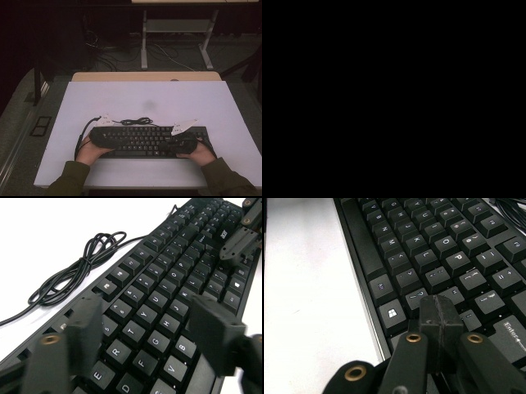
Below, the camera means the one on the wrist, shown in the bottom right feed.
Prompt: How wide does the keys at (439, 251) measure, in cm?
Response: 1.7

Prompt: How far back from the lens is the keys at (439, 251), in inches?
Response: 5.3

